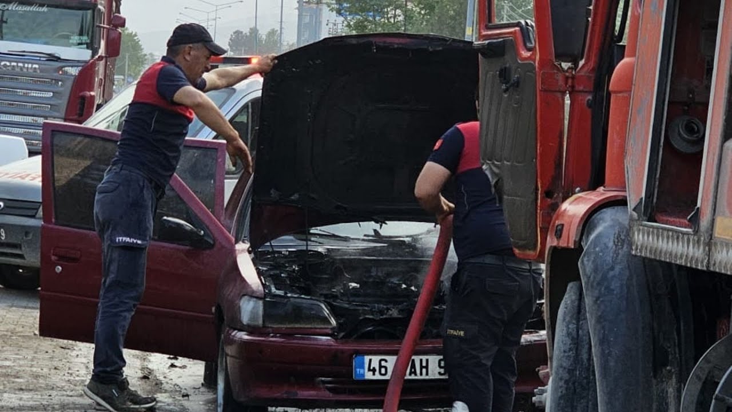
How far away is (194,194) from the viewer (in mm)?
7582

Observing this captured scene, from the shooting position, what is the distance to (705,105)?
11.5 feet

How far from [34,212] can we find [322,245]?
4.00 metres

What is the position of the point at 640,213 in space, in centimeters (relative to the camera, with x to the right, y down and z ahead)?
(70, 2, 354)

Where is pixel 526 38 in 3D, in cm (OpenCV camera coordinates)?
(57, -60, 496)

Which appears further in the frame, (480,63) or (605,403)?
(480,63)

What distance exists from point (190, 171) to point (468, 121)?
1.58m

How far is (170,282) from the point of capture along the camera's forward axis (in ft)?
24.1

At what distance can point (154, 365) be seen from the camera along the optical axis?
8930 millimetres

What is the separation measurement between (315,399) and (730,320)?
3195 millimetres

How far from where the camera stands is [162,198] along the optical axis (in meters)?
7.51

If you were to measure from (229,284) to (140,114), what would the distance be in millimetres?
1017

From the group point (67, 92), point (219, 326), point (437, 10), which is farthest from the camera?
point (437, 10)

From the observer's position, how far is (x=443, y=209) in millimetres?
6312

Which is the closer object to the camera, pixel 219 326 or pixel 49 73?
pixel 219 326

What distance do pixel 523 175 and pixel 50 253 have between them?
11.2 ft

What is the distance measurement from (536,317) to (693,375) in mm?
3395

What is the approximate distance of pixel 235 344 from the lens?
6465 millimetres

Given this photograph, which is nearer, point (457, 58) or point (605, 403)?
point (605, 403)

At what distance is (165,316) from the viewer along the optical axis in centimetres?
734

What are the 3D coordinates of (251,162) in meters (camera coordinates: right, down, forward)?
(-0.59, -0.23, 7.19)

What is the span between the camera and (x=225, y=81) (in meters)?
7.66

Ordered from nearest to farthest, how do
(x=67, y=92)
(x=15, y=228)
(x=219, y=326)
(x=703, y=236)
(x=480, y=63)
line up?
(x=703, y=236), (x=480, y=63), (x=219, y=326), (x=15, y=228), (x=67, y=92)
